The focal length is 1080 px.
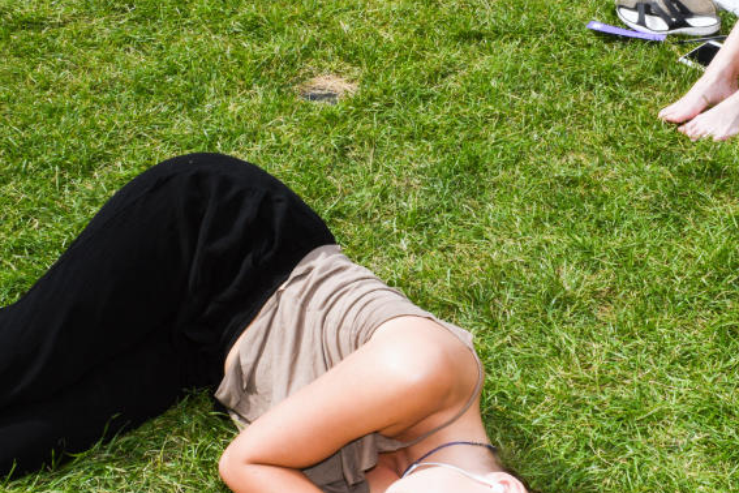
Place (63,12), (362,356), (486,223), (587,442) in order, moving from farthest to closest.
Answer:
(63,12), (486,223), (587,442), (362,356)

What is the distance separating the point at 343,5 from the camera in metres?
5.03

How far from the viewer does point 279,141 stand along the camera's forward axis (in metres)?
4.13

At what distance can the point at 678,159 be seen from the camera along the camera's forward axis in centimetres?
418

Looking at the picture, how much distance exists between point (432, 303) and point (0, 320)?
136cm

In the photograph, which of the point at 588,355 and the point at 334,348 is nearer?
the point at 334,348

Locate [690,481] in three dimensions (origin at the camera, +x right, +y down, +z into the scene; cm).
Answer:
(89, 65, 303)

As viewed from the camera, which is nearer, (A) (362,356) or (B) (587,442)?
(A) (362,356)

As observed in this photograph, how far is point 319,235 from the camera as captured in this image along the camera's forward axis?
305cm

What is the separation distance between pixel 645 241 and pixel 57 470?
6.91ft

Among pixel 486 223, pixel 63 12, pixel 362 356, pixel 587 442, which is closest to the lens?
pixel 362 356

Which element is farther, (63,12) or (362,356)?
(63,12)

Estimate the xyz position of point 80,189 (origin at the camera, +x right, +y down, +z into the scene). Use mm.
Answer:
(-1040, -204, 3848)

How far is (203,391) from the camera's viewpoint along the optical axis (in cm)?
320

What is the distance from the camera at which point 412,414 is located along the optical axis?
8.43 feet

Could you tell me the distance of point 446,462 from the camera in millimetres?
2689

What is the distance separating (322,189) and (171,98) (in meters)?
0.86

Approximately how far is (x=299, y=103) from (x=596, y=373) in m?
1.72

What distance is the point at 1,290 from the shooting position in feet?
11.3

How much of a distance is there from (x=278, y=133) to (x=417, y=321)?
1.68 m

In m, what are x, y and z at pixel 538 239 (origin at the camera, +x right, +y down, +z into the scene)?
(0.59, -0.03, 3.80)

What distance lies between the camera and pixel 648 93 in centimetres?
458

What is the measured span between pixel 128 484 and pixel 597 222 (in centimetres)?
191
